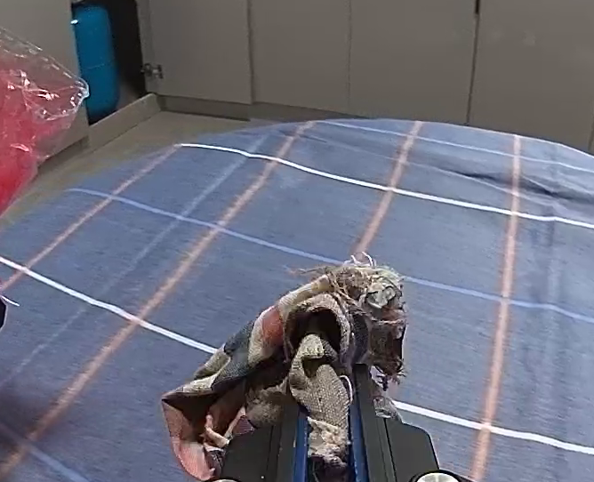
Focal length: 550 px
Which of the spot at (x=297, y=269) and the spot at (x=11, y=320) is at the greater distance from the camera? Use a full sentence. Seen from the camera, of the spot at (x=297, y=269) and the spot at (x=11, y=320) the further one is the spot at (x=297, y=269).
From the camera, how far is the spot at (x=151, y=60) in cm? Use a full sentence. Relative to the camera, the spot at (x=151, y=60) sits at a depth of 213.6 cm.
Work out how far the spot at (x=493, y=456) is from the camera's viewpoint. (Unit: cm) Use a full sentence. From the look of it, the spot at (x=493, y=456) is 20.6 cm from the camera.
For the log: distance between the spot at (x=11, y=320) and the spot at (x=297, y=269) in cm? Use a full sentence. A string stretched from the spot at (x=11, y=320) to the spot at (x=297, y=269) would measure 16.6 cm.
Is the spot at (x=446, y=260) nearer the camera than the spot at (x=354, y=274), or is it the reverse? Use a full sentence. Of the spot at (x=446, y=260) and the spot at (x=354, y=274), nearest the camera position is the spot at (x=354, y=274).
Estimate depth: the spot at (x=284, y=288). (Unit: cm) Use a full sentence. The range from the camera to the spot at (x=284, y=288) is 30.4 cm.
